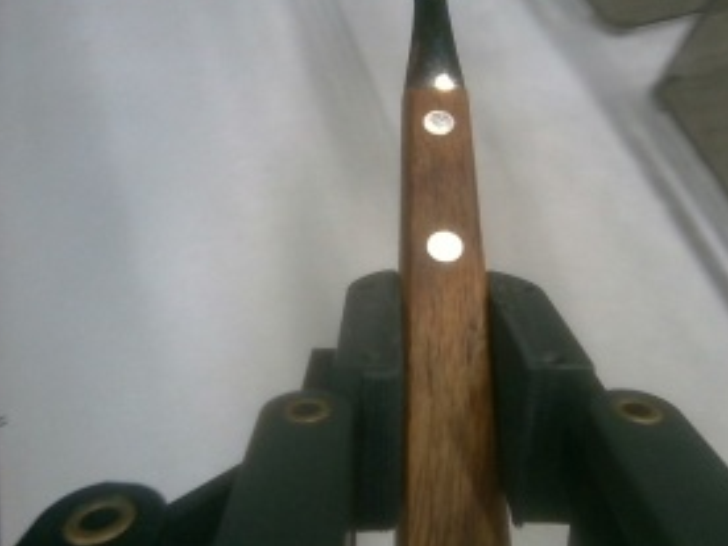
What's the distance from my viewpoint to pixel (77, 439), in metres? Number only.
0.154
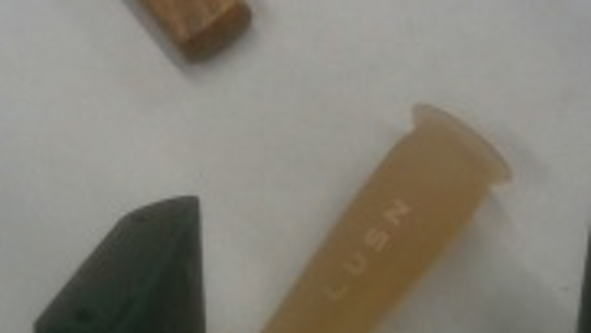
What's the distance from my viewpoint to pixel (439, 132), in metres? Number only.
0.119
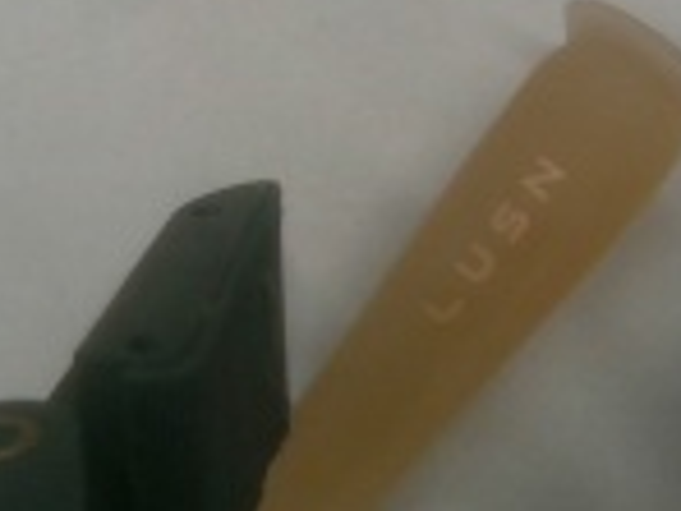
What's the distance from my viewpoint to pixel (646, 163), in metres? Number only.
0.098
